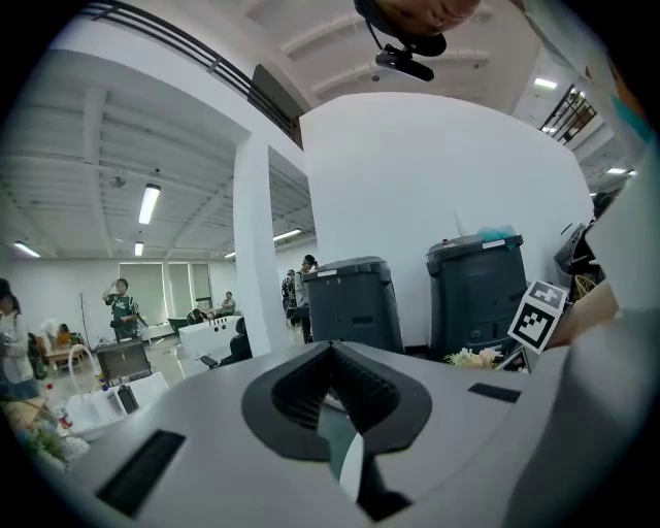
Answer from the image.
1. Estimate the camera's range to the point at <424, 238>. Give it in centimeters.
About 148.6 cm from the camera.
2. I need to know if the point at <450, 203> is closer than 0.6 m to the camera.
no
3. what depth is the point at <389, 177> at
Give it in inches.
Close to 62.9 in.
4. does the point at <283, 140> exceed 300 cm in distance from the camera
no
